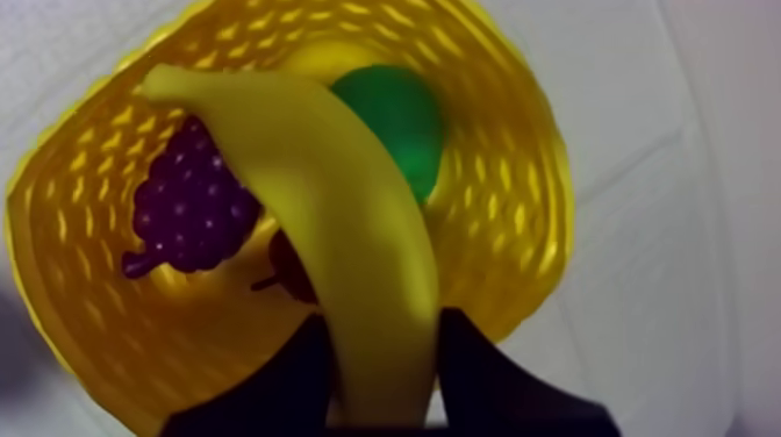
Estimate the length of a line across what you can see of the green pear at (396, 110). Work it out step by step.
Physical size ≈ 5.6 cm
Opposite edges: (364, 67), (439, 165)
Apparent size = sqrt((439 - 364)^2 + (165 - 67)^2) = 123 px
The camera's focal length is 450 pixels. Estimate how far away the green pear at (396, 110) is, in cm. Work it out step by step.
Depth = focal length * physical size / apparent size = 450 * 5.6 / 123 = 20.5 cm
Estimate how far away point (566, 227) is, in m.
0.171
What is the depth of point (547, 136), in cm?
16.9
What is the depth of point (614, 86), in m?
0.279
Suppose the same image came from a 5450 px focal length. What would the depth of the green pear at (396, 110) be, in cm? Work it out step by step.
Depth = focal length * physical size / apparent size = 5450 * 5.6 / 123 = 248.1 cm
